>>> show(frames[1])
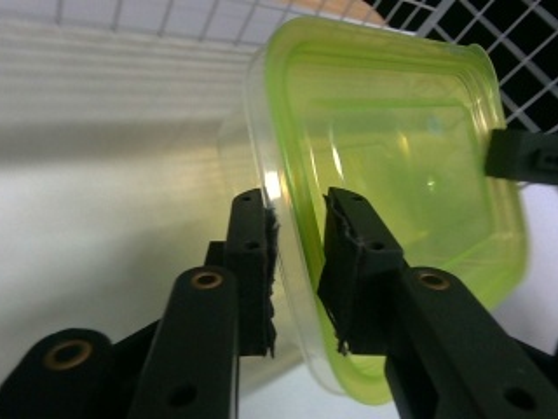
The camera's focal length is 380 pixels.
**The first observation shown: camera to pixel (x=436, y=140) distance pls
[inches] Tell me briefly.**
I'd say 7.5 inches.

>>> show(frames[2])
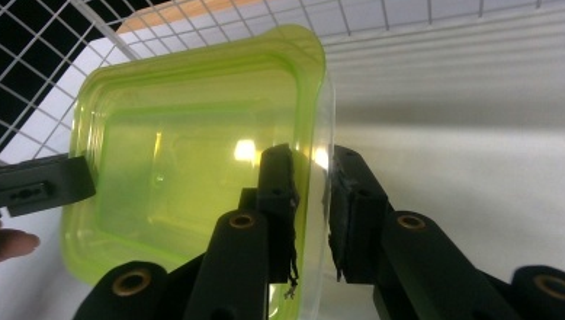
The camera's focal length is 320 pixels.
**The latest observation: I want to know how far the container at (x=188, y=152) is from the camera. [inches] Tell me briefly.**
Somewhere near 6.5 inches.

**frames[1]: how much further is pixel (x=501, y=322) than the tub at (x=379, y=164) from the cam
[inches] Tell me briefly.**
About 2.7 inches.

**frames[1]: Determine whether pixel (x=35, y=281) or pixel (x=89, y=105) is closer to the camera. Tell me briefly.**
Pixel (x=35, y=281) is in front.

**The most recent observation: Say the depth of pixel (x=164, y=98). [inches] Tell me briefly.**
Close to 6.9 inches.

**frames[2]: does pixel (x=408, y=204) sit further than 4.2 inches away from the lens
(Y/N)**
Y.

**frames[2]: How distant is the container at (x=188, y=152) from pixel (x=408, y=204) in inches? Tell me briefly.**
About 4.4 inches, straight-line.

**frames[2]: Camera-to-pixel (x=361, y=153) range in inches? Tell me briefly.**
Close to 6.5 inches.

